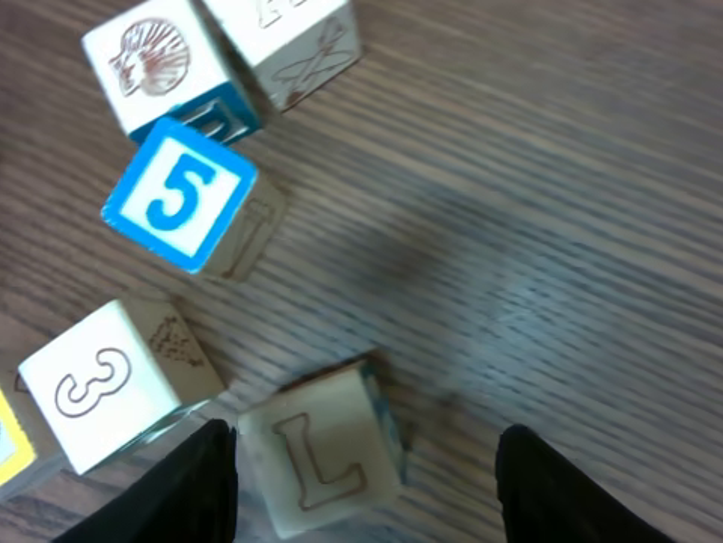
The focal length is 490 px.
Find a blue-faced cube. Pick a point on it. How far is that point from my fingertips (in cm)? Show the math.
Where the fingertips would meet: pixel (376, 449), depth ~ 9.5 cm
Blue-faced cube: pixel (166, 76), depth ~ 12.1 cm
Forward = object depth - fingertip depth = 12.1 - 9.5 = 2.6 cm
Right of the fingertips ~ -5.3 cm
Down from the fingertips ~ -8.3 cm
Straight-line distance = sqrt(forward**2 + right**2 + down**2) = sqrt(2.6**2 + (-5.3)**2 + (-8.3)**2) = 10.2 cm
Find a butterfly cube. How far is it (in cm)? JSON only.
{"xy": [294, 36], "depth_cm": 12.2}
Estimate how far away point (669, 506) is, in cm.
13.1
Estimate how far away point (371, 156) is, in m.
0.147
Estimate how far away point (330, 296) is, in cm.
14.3
